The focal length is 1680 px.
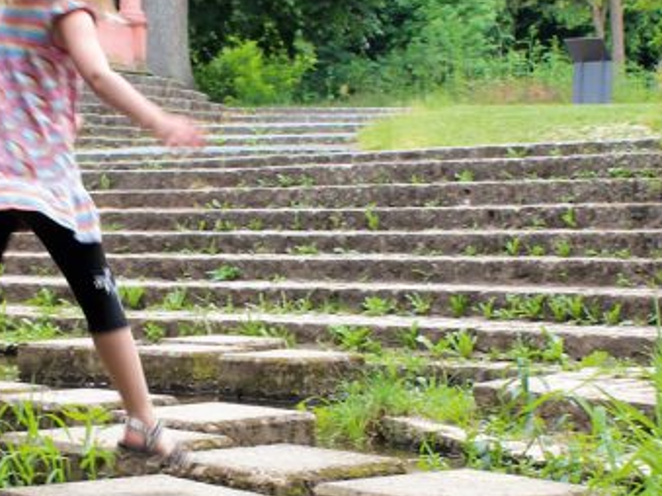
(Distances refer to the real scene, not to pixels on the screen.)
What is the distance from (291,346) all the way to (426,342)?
746 millimetres

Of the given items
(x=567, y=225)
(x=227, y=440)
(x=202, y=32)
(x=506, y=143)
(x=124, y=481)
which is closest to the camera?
(x=124, y=481)

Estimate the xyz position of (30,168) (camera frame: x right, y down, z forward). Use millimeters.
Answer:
(-755, -199, 4169)

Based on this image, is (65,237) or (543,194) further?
(543,194)

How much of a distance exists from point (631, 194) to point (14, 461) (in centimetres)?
658

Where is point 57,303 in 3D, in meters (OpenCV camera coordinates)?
(-1.62, 0.33, 9.86)

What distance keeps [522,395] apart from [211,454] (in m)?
1.41

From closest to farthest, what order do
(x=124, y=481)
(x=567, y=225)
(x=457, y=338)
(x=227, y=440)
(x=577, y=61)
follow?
(x=124, y=481) → (x=227, y=440) → (x=457, y=338) → (x=567, y=225) → (x=577, y=61)

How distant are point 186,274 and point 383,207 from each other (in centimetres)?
154

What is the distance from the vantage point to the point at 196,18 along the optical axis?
29.0m

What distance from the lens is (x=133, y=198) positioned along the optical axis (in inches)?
496

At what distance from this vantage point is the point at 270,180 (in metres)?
12.5

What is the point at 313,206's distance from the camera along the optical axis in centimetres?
1165

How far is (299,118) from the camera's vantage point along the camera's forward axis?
2093cm

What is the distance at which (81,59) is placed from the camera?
414 centimetres

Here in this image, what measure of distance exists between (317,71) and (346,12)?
809 cm

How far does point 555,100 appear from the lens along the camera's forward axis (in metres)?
24.4

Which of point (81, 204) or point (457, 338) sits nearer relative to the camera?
point (81, 204)

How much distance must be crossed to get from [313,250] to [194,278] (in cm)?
78

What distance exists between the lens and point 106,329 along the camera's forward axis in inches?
166

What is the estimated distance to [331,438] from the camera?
565 centimetres

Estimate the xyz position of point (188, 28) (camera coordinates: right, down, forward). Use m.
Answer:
(-2.40, -3.71, 28.17)
